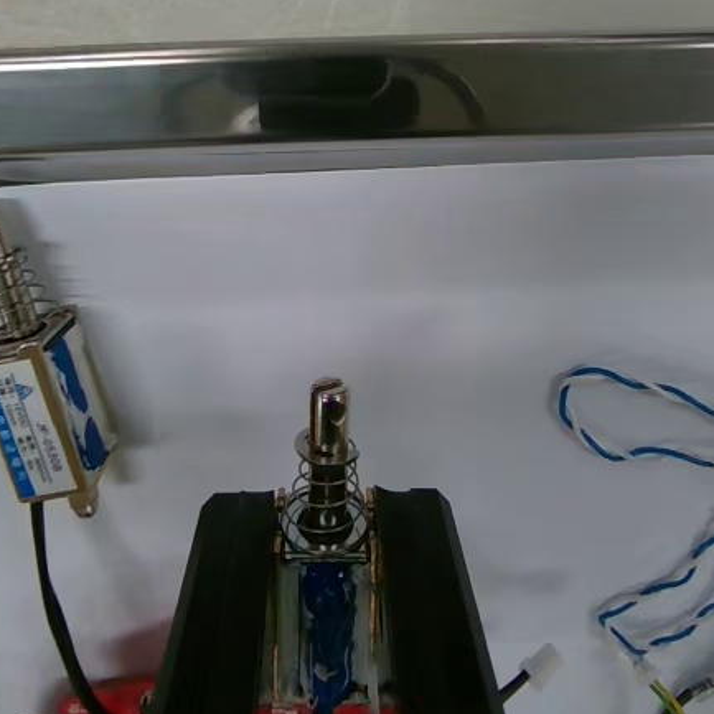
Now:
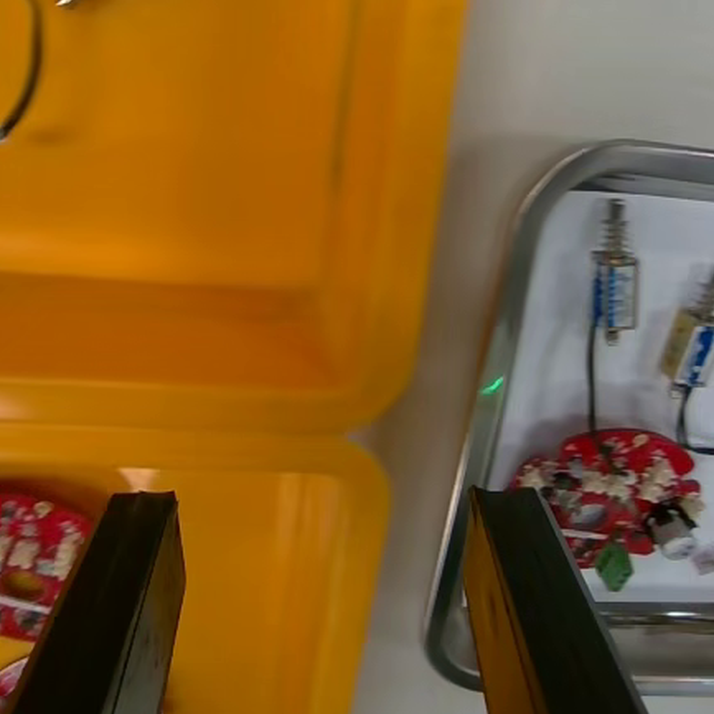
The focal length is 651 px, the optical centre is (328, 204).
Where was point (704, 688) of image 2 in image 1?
out of view
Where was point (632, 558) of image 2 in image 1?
out of view
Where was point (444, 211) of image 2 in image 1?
out of view
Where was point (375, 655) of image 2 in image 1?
out of view
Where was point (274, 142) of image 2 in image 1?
out of view
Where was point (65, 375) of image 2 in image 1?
out of view
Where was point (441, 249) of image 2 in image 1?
out of view
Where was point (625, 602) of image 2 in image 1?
out of view
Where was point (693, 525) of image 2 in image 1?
out of view
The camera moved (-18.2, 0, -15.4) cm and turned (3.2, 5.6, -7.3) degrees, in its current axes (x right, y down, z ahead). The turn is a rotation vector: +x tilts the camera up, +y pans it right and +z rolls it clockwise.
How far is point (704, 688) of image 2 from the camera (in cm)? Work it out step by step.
Same point in image 1: out of view, so can't triangulate
Depth by eye ≈ 30.7 cm
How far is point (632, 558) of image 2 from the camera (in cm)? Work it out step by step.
Same point in image 1: out of view, so can't triangulate
Depth by eye ≈ 31.6 cm
